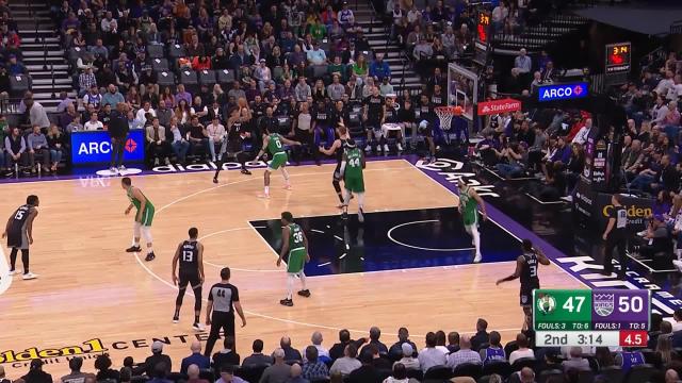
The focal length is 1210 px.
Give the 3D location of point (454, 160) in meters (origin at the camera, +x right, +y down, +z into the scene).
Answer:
(3.07, -0.85, 32.66)

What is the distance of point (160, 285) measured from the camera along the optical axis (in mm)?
22406

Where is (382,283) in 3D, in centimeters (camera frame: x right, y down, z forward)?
(77, 173, 2275)

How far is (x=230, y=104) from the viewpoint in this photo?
33.5 metres

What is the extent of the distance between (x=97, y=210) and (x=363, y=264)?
274 inches

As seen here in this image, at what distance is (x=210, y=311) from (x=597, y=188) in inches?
424

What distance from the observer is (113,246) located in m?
24.7

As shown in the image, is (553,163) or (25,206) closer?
(25,206)

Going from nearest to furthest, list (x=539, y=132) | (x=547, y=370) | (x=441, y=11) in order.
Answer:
1. (x=547, y=370)
2. (x=539, y=132)
3. (x=441, y=11)

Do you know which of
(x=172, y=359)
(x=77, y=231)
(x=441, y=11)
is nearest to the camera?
(x=172, y=359)

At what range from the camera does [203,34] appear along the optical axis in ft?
120

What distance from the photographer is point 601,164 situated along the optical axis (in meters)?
26.1

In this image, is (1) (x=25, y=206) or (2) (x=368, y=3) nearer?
(1) (x=25, y=206)

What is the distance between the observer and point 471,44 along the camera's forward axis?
1519 inches

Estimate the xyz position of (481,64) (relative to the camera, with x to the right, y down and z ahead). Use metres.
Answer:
(3.94, -3.58, 33.97)

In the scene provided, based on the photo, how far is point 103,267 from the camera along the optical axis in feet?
76.9

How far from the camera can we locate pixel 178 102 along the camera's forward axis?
33.1m

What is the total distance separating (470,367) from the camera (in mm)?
16000

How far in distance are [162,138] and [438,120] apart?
300 inches

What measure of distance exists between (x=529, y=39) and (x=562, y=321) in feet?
81.5

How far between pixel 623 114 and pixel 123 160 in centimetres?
1298

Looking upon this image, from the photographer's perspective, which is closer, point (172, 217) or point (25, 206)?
point (25, 206)

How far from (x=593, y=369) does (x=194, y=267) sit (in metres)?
6.87
